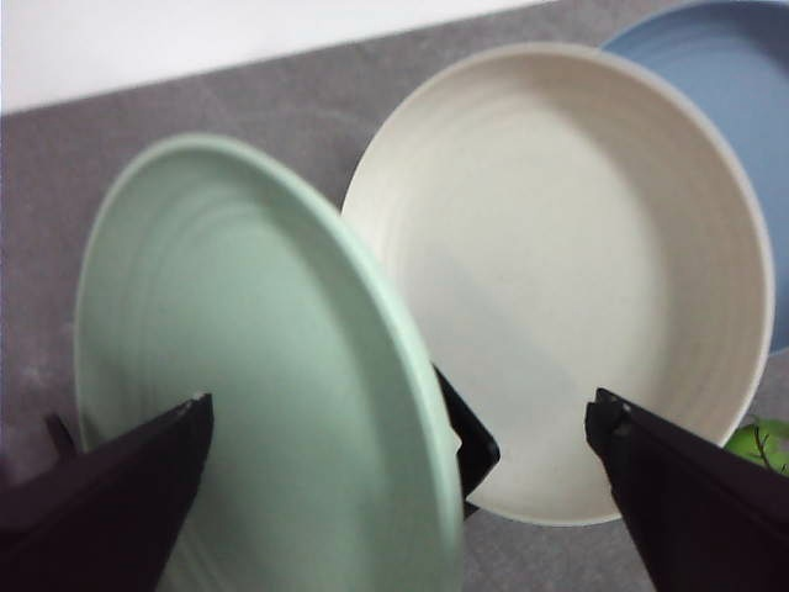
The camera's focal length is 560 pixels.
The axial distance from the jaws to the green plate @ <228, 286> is 49 millimeters.
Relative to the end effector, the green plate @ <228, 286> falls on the left.
